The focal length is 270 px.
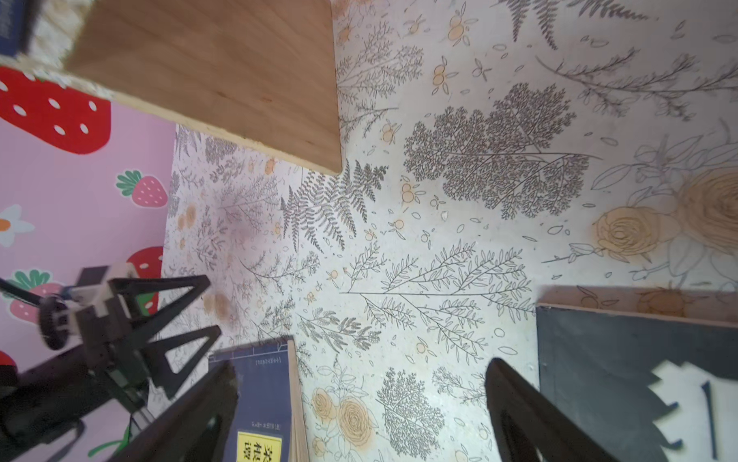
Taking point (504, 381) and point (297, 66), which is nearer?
point (504, 381)

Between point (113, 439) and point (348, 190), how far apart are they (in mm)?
717

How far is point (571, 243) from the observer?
17.7 centimetres

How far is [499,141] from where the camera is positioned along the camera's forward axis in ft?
0.667

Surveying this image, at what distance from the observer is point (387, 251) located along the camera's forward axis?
0.824 feet

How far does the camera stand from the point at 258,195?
0.373m

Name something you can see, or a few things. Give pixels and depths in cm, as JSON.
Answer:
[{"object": "black book", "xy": [608, 363], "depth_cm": 15.3}]

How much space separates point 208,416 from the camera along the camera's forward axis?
0.262ft

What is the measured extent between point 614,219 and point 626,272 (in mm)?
29

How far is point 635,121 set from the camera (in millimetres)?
163

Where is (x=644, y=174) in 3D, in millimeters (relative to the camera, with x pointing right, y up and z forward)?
(157, 30, 160)

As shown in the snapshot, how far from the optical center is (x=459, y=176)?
0.219 meters

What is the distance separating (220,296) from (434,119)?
0.380 meters

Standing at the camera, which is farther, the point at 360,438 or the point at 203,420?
the point at 360,438

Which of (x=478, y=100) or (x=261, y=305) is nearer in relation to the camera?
(x=478, y=100)

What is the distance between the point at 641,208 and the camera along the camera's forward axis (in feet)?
0.523

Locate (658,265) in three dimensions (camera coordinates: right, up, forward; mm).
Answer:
(158, -17, 154)

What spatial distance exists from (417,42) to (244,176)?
287 millimetres
